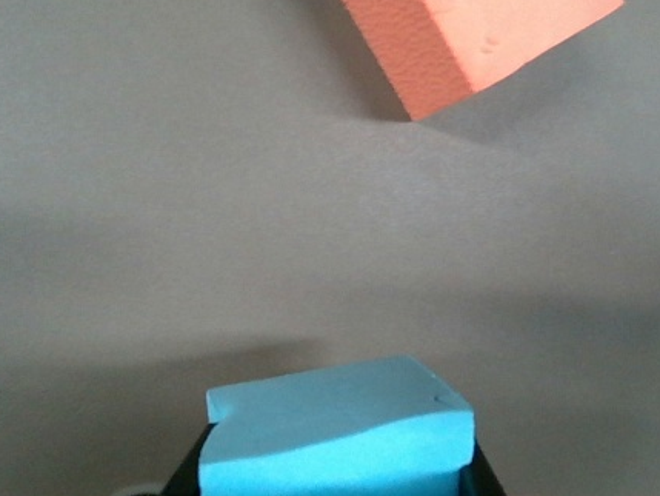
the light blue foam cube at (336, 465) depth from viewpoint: 127 mm
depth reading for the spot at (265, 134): 225 mm
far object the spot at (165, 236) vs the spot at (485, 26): the spot at (165, 236)
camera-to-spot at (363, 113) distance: 231 mm
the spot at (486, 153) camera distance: 240 mm
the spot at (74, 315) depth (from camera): 218 mm
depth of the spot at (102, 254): 218 mm
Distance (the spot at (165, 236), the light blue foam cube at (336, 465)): 123 mm
